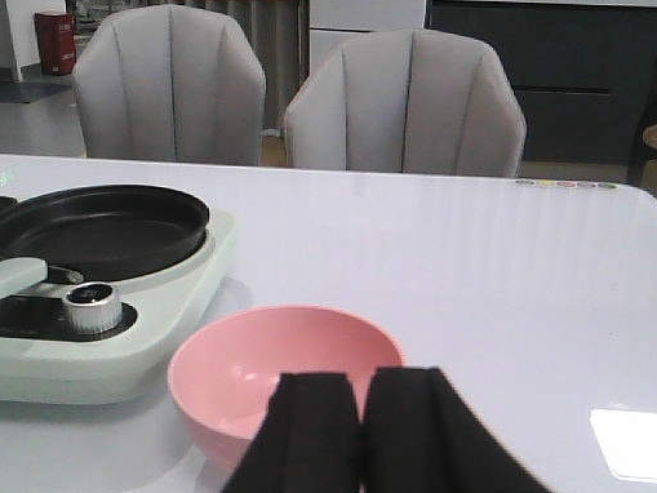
Find the distance between the point at column 398, row 483 and the camera. In inches, please. Roughly is fine. 3 in.
Looking at this photo, what's the depth of the point at column 62, row 321, in inches? Roughly is fine. 15 in.
The point at column 413, row 47 and the point at column 70, row 371: which of them is farther from the lens? The point at column 413, row 47.
Depth to the point at column 178, row 48, please. In inches, please. Roughly is fine. 70 in.
